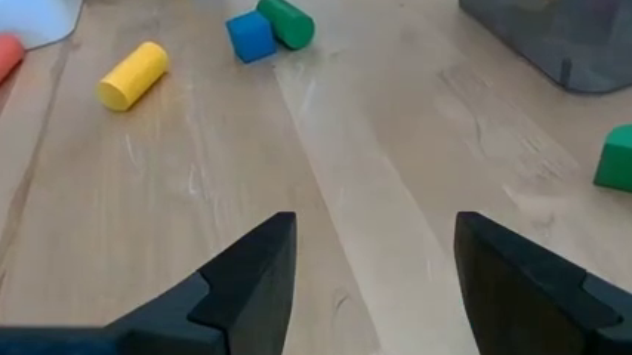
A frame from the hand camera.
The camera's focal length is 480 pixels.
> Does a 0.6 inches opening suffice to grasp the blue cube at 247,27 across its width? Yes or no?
No
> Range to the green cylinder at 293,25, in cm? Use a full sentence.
The camera sees the green cylinder at 293,25 at a depth of 40.0 centimetres.
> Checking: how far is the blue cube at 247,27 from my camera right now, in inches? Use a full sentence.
The blue cube at 247,27 appears at a camera distance of 15.6 inches.
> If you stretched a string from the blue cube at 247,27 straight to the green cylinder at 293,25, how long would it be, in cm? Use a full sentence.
The Euclidean distance from the blue cube at 247,27 to the green cylinder at 293,25 measures 3.8 centimetres.
